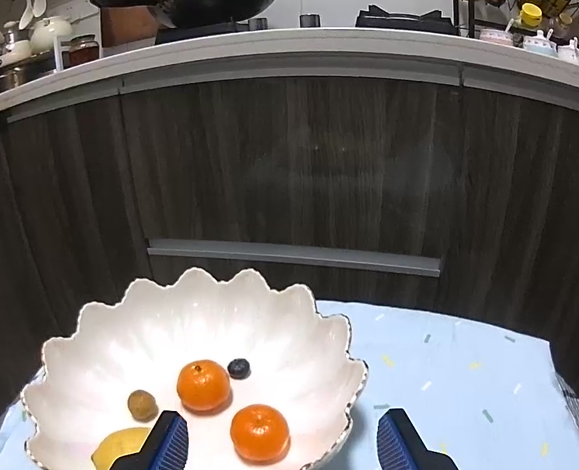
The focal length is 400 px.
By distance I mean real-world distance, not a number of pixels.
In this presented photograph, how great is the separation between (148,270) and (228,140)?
34.9 centimetres

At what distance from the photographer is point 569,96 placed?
1.651ft

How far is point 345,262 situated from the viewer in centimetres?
71.9

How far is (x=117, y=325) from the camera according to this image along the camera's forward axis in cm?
37.6

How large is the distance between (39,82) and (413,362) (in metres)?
0.838

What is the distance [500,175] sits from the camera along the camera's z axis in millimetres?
593

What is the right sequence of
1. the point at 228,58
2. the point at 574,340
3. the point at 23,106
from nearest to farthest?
the point at 228,58 → the point at 574,340 → the point at 23,106

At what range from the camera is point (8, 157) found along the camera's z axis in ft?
2.575

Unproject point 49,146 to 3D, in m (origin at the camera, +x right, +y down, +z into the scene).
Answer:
(-0.519, -0.218, 0.751)

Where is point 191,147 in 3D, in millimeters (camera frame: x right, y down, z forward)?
(-174, -162, 695)

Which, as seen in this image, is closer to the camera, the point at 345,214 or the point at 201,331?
the point at 201,331

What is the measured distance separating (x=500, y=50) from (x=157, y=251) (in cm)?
73.5

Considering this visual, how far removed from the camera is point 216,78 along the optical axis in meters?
0.634

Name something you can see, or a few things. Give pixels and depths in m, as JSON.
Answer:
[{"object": "blueberry", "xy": [237, 366], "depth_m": 0.357}, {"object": "white scalloped bowl", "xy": [121, 344], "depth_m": 0.371}]

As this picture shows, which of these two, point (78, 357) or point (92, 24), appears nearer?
point (78, 357)

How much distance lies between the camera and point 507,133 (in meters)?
0.561

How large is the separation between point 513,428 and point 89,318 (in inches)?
16.53

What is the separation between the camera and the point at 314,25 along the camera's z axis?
661 mm
